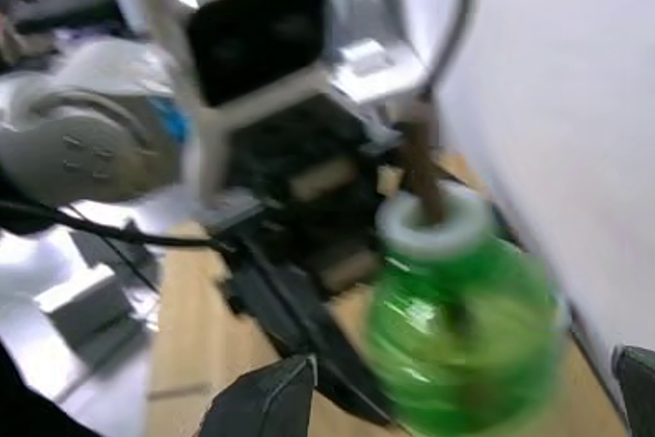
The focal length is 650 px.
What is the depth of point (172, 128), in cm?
26.5
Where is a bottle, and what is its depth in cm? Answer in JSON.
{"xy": [466, 313], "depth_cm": 12.7}
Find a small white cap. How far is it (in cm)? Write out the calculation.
Position in the image: (466, 226)
Edges: (383, 236), (489, 209)
Span in pixels = √((489 - 383)² + (236 - 209)²) = 109 px
Actual span ≈ 2.1 cm
Distance = focal length · actual span / span in pixels = 650 · 2.1 / 109 = 12.5 cm
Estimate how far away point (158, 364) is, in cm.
47.2
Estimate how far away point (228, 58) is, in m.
0.170
